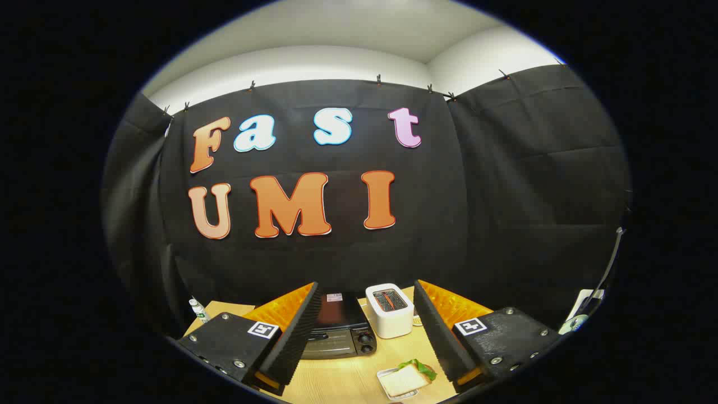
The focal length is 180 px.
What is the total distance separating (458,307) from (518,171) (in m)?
0.88

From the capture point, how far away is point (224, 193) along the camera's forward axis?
687 millimetres

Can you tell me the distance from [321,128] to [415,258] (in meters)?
0.87

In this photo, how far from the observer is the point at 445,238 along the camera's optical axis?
91.2cm

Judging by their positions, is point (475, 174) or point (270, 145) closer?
point (270, 145)

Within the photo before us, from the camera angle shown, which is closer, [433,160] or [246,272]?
[246,272]

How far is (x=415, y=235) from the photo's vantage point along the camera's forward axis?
0.89 m

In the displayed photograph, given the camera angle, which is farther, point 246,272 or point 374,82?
point 374,82

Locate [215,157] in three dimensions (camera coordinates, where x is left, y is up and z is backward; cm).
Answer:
(75.6, 30.0, -66.8)

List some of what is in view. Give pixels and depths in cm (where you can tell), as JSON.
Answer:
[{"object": "light wooden tabletop", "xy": [342, 381]}, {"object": "small bottle", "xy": [197, 309]}, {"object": "white pop-up toaster", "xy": [390, 310], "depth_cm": 45.3}, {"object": "toaster oven", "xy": [340, 331], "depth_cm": 32.8}, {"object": "sandwich", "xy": [408, 378]}, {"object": "small white tray", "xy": [381, 374]}]

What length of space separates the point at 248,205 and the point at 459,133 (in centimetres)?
120.1

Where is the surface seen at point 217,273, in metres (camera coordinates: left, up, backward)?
(0.780, -0.391, -0.684)

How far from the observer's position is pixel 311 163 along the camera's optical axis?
0.78 m

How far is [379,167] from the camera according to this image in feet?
2.77

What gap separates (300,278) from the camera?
767 millimetres

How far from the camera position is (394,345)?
421mm

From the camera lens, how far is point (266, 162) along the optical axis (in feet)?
2.40

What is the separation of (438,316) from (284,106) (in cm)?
104.2
